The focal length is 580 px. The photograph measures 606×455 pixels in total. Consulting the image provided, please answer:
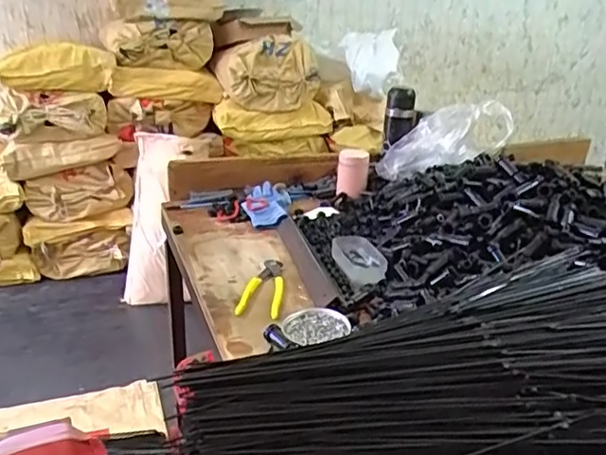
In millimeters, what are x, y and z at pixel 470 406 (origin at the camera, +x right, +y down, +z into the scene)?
(157, 167, 541)

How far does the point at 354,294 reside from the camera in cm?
85.6

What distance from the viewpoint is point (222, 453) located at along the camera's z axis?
0.502 metres

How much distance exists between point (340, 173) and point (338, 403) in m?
0.725

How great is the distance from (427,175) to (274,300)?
0.420 metres

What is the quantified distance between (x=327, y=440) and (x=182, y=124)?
6.224 ft

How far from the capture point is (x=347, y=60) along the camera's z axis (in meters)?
2.109

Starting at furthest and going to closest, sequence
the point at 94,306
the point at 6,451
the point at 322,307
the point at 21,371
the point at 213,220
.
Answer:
the point at 94,306 → the point at 21,371 → the point at 213,220 → the point at 6,451 → the point at 322,307

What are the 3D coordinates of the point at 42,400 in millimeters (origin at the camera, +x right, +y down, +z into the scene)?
(-749, 496, 1658)

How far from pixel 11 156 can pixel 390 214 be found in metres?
1.546

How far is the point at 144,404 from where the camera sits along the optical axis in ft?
5.352

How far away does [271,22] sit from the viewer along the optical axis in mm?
2257

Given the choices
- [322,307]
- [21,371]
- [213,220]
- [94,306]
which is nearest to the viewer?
[322,307]

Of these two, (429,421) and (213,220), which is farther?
(213,220)

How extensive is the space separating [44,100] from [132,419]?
4.006 feet

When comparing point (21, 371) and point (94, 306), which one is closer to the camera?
point (21, 371)

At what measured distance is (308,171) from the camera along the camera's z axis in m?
1.259

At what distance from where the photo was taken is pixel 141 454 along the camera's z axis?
55.50 inches

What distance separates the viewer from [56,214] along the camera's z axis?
2.175 meters

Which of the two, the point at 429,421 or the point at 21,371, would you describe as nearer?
the point at 429,421

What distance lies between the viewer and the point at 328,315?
796mm

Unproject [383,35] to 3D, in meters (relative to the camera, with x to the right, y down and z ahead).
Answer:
(0.315, -0.747, 2.250)

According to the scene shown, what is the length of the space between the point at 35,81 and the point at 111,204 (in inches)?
20.02
